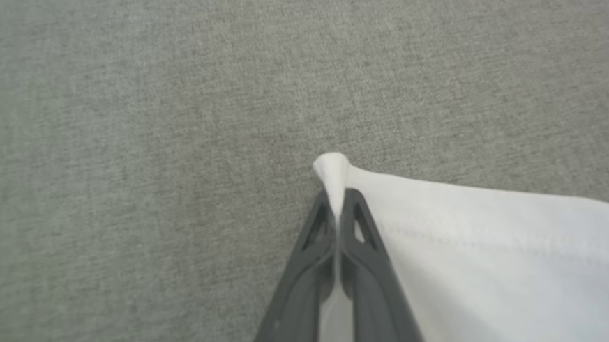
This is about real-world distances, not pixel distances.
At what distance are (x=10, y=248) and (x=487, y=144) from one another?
0.138m

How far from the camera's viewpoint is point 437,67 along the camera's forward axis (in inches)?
4.08

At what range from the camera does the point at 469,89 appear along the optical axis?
0.331 ft

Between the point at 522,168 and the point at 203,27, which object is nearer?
the point at 522,168

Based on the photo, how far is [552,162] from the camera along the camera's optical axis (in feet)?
0.306

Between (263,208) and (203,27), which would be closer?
(263,208)

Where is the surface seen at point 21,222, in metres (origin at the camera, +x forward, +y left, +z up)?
(0.100, 0.079, -0.015)

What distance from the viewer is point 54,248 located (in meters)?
0.097

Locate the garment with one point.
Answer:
(552,284)

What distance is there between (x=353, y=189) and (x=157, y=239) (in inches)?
2.15

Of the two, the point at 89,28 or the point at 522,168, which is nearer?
the point at 522,168

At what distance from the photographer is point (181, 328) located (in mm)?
89

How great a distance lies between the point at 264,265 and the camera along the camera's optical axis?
9.1cm

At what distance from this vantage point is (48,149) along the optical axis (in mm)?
106

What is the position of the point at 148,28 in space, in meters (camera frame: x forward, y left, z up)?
(0.117, 0.053, 0.048)

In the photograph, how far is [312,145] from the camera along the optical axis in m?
0.099

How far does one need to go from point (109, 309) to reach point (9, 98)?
7.7cm

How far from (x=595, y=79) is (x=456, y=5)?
0.165ft
